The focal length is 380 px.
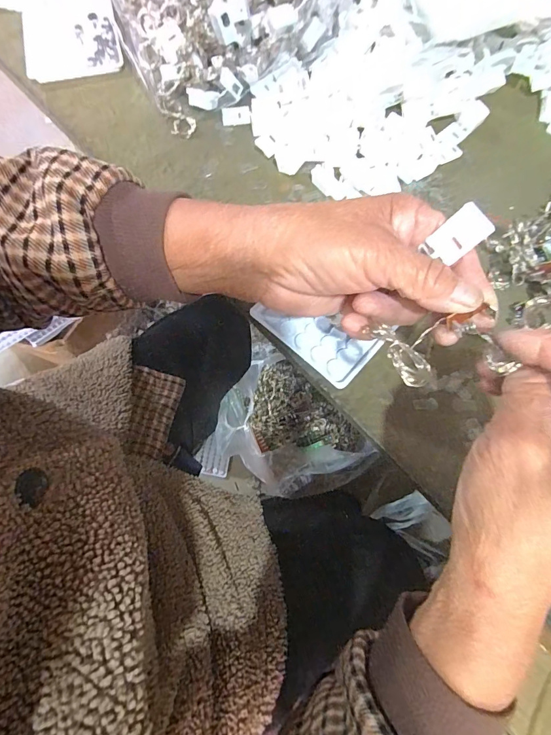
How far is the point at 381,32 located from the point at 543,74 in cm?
16.5

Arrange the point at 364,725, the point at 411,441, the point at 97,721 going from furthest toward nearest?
the point at 411,441 > the point at 364,725 > the point at 97,721

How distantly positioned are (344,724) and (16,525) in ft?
0.648

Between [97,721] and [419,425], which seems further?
[419,425]

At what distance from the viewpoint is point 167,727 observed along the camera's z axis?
1.007 feet

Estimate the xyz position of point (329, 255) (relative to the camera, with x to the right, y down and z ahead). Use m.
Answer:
(0.026, -0.054, 0.183)

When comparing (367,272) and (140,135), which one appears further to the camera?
(140,135)

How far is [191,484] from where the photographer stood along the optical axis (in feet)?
1.336

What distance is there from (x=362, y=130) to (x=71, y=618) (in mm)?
410

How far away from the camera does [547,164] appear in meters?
0.350

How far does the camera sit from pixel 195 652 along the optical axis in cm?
32.2

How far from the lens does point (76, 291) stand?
0.727 ft

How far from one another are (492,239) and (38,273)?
1.096 ft

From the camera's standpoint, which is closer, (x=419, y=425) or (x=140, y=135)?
(x=419, y=425)

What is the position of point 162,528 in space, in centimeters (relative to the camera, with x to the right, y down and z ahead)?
(-9.9, 14.1, 33.2)

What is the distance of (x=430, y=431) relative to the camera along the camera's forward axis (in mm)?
271

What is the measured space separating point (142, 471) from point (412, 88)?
0.448 meters

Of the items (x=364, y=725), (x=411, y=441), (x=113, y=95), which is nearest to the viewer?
(x=364, y=725)

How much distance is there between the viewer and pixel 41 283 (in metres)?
0.227

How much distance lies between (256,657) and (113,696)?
0.240 meters

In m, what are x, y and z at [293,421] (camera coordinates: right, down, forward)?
(0.040, 0.119, 0.839)

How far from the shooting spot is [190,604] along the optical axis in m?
0.329

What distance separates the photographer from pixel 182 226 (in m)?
0.211
